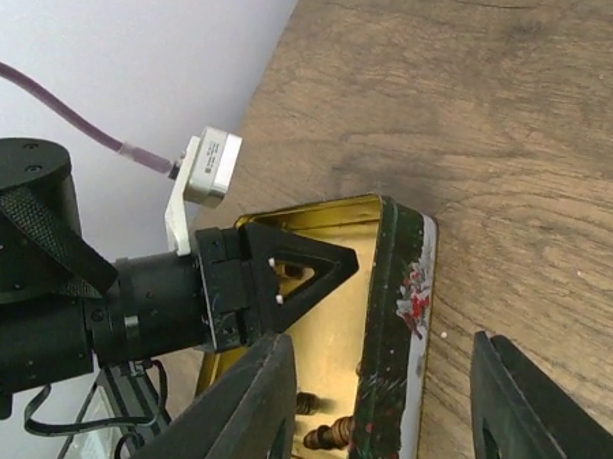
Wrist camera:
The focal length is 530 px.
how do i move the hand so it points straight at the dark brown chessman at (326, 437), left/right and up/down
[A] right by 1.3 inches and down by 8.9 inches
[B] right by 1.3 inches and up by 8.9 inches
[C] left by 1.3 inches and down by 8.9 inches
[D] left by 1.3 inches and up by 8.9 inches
C
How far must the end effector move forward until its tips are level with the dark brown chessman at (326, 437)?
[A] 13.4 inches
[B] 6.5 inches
B
